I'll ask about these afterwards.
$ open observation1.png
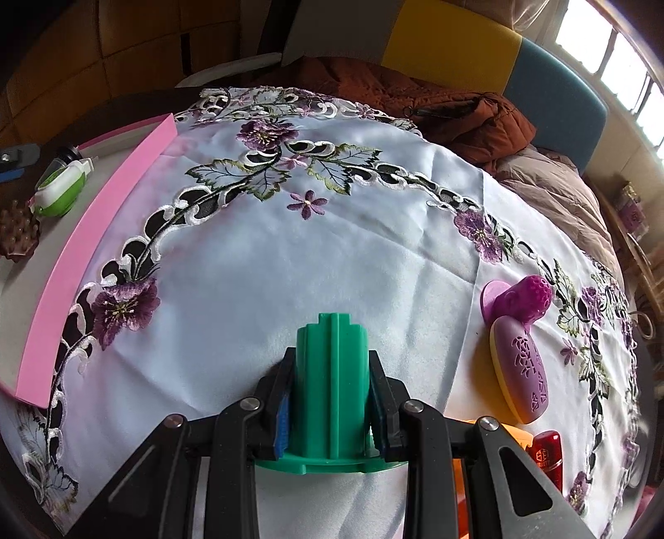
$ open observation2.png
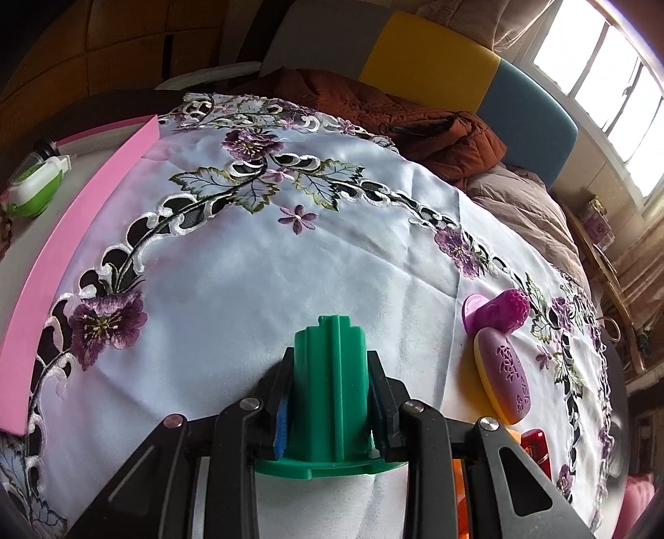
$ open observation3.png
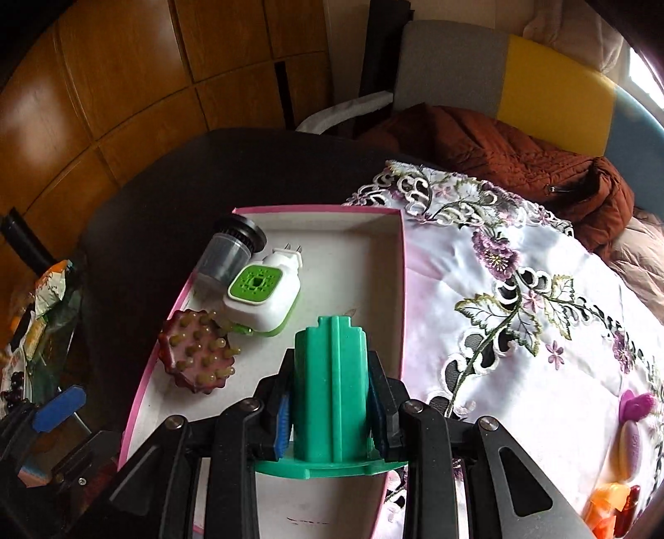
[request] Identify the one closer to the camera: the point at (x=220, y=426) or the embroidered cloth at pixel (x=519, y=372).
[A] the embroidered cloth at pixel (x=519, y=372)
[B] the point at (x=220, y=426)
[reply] [B] the point at (x=220, y=426)
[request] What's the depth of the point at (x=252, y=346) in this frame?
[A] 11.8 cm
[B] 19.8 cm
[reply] [B] 19.8 cm
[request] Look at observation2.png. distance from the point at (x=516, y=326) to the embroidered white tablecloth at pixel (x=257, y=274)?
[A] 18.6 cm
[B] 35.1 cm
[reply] [A] 18.6 cm
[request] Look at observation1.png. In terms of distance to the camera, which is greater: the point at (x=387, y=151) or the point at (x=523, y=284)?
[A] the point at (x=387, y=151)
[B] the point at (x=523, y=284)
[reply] [A] the point at (x=387, y=151)
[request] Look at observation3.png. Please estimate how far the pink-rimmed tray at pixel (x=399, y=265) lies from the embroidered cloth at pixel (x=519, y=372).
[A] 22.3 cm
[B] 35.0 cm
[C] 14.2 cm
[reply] [C] 14.2 cm
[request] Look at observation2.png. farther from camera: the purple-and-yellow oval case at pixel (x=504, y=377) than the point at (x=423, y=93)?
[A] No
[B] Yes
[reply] [A] No
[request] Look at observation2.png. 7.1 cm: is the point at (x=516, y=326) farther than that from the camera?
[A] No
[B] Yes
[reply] [B] Yes
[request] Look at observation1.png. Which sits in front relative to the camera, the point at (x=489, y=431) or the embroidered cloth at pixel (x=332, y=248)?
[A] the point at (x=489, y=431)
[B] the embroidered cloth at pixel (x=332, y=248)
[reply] [A] the point at (x=489, y=431)
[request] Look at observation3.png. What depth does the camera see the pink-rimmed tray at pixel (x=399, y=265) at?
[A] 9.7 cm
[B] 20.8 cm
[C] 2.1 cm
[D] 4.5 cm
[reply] [B] 20.8 cm
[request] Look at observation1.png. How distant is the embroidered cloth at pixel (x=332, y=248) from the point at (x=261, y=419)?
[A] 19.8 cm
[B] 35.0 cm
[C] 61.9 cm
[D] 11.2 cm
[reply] [D] 11.2 cm
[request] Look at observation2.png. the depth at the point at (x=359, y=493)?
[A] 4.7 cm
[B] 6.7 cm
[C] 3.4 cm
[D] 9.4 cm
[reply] [D] 9.4 cm
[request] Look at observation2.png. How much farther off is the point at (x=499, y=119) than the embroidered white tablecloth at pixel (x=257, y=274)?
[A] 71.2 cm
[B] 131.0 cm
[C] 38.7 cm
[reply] [C] 38.7 cm
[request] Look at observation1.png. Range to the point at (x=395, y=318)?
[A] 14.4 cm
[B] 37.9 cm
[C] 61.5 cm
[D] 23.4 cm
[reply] [A] 14.4 cm
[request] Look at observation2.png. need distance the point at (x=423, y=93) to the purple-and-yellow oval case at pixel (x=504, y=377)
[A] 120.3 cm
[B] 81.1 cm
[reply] [B] 81.1 cm
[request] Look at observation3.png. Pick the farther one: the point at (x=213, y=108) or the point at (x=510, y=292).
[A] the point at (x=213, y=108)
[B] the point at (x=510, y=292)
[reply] [A] the point at (x=213, y=108)
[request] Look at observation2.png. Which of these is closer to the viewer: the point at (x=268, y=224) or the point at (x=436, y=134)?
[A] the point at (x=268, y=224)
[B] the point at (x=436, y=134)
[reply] [A] the point at (x=268, y=224)
